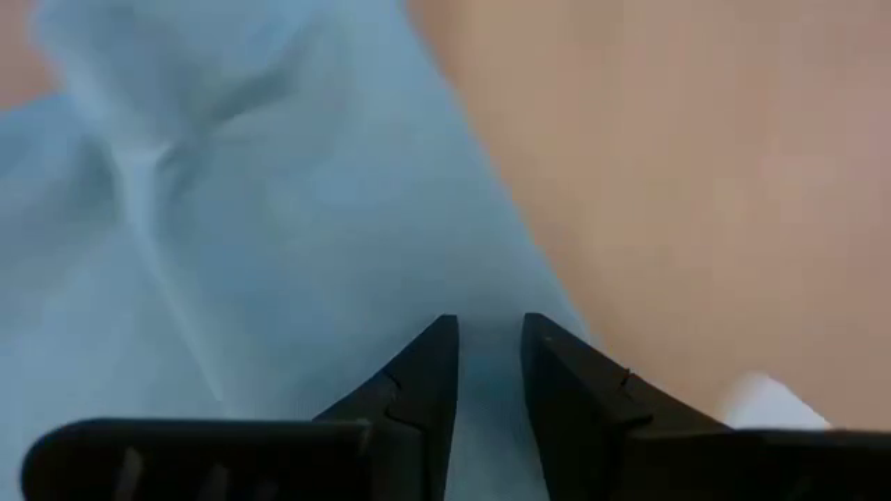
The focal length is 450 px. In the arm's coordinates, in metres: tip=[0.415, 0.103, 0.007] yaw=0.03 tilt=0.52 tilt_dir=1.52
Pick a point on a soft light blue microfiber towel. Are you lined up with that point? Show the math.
Soft light blue microfiber towel: at (258, 213)
Where the gripper would land: (486, 333)
Gap right in the image ~ -0.061 m
Gap up in the image ~ 0.032 m
Image right, in the arm's axes = (cos(yaw), sin(yaw)) = (cos(0.03), sin(0.03)) = (1.000, 0.030)
Image up, in the arm's axes = (-sin(yaw), cos(yaw)) = (-0.030, 1.000)
Move = gap right * image right + gap up * image up = -0.061 * (1.000, 0.030) + 0.032 * (-0.030, 1.000) = (-0.062, 0.030) m
Goal = tip + move = (0.415, 0.103) + (-0.062, 0.030) = (0.353, 0.133) m
Length of the move = sqrt((-0.062)**2 + 0.030**2) = 0.069 m
Lined up (within 0.02 m)? 0.069 >= 0.02, so no
